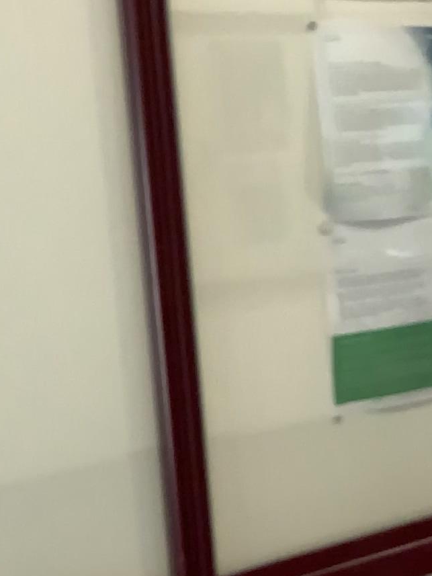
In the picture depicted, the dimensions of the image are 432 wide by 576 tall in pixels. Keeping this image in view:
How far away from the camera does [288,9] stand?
1.57 m

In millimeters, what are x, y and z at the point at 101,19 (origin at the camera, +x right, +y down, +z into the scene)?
(-149, -350, 1439)

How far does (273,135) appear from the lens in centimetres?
158

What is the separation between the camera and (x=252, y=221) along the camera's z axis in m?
1.57

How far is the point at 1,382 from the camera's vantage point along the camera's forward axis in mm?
1400

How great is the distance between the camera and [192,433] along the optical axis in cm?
150

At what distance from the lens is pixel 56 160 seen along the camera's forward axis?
55.9 inches

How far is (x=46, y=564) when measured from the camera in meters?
1.44

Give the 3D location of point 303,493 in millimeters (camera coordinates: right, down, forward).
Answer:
(133, 314, 1641)

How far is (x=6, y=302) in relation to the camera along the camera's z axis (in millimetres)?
1396

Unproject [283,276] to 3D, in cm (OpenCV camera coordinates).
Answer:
(10, -2, 160)

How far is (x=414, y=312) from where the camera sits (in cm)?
172
